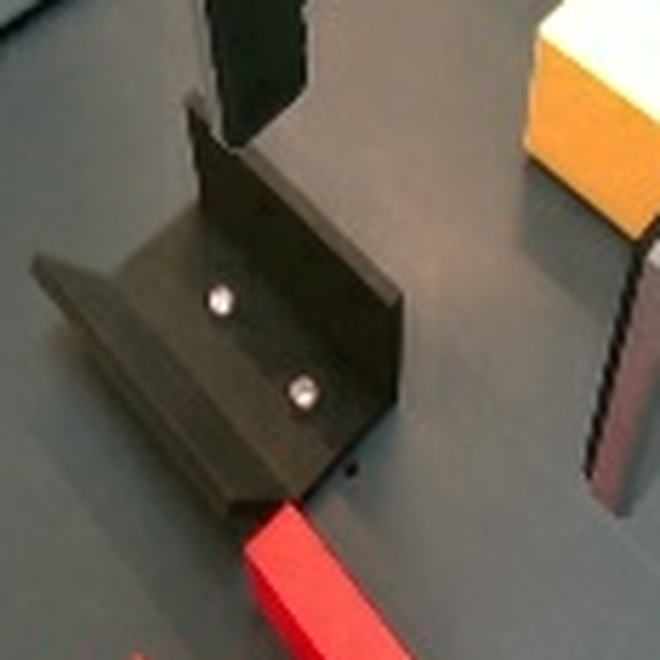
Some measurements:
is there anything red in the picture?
yes, there's a red block-like piece near the bottom.
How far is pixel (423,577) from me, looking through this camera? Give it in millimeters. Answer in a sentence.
Pixel (423,577) appears at a camera distance of 321 millimeters.
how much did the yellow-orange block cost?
can't tell what it cost just from a photo.
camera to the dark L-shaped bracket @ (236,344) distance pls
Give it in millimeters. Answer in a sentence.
Looking through the camera, the dark L-shaped bracket @ (236,344) is about 368 millimeters away.
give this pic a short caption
dark open-sided holder on a grey surface with colorful blocks nearby
